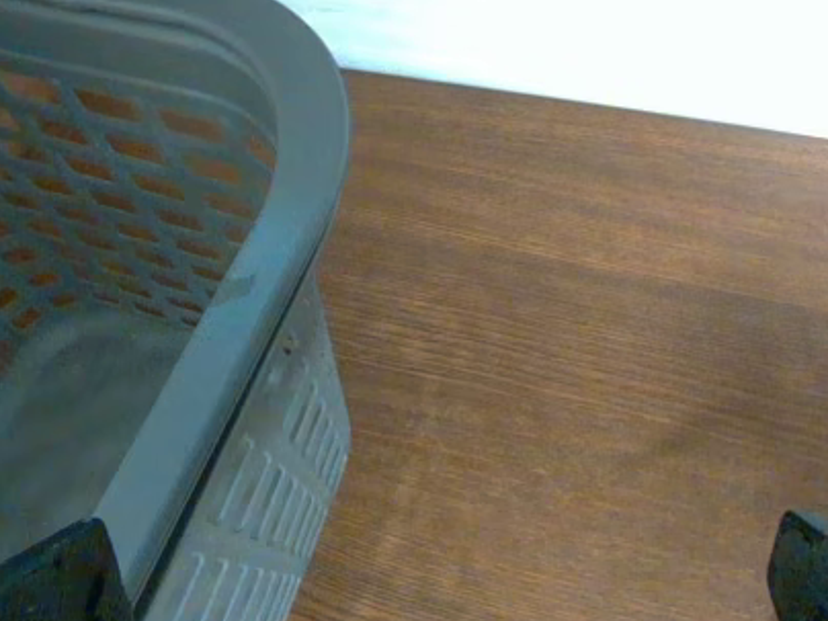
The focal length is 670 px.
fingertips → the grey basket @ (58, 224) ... 0.357 m
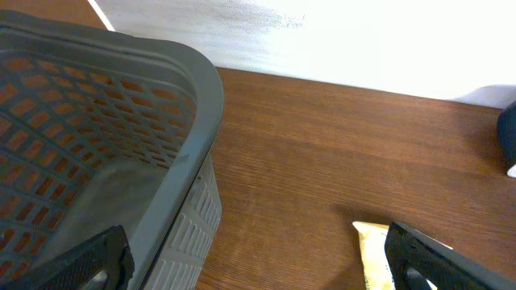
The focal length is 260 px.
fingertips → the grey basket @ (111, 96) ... 0.270 m
